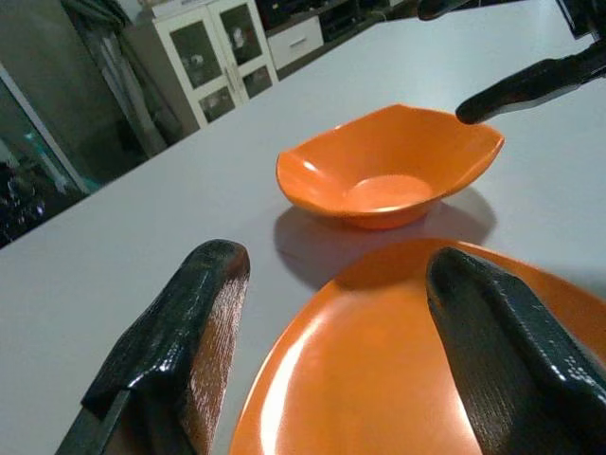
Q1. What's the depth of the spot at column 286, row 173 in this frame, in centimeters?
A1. Roughly 36.4 centimeters from the viewpoint.

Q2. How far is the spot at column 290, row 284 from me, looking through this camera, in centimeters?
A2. Around 29.4 centimeters.

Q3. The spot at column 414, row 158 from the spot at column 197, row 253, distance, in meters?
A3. My estimate is 0.333 meters.

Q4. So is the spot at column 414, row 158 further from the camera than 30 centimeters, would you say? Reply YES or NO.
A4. YES

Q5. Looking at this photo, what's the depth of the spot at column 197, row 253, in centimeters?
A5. Around 8.7 centimeters.

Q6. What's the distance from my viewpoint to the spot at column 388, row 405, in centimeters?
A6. Roughly 20.5 centimeters from the viewpoint.

